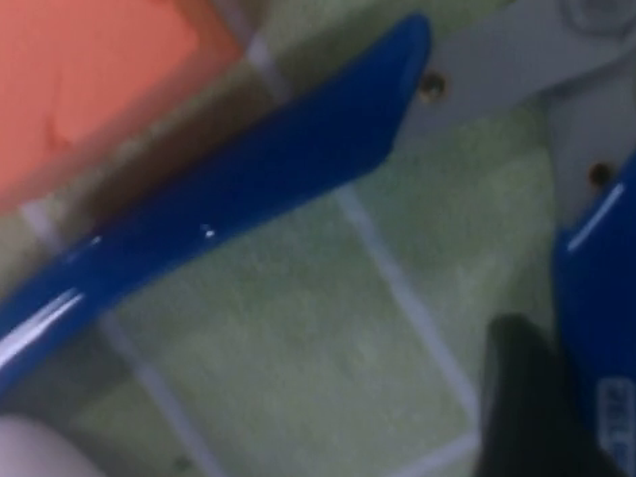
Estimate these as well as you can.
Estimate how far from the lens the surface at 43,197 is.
about 121 millimetres
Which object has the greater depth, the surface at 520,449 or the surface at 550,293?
the surface at 550,293
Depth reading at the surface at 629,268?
about 113 millimetres
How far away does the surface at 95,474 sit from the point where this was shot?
about 124 millimetres
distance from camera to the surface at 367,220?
about 121 millimetres
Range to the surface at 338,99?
about 109 millimetres
